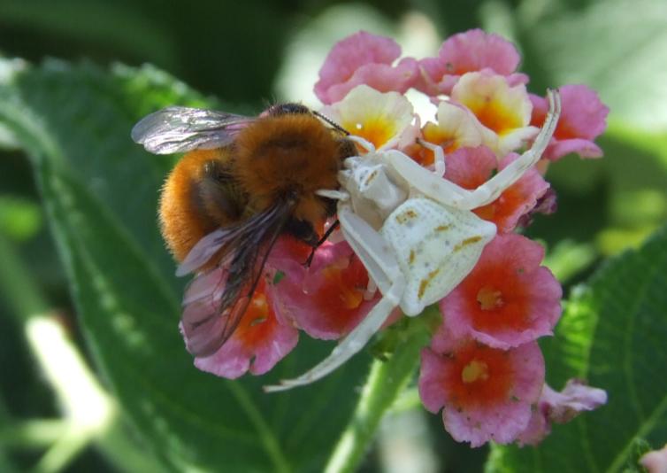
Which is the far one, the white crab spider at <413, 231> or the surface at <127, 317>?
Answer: the surface at <127, 317>
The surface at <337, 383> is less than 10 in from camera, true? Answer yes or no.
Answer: yes
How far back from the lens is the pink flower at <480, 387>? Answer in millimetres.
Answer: 107 mm
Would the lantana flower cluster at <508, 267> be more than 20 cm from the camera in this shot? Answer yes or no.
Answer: no
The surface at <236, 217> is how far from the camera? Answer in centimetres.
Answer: 10.6 cm
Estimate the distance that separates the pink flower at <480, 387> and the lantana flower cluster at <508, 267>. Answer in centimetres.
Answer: 0.8 cm
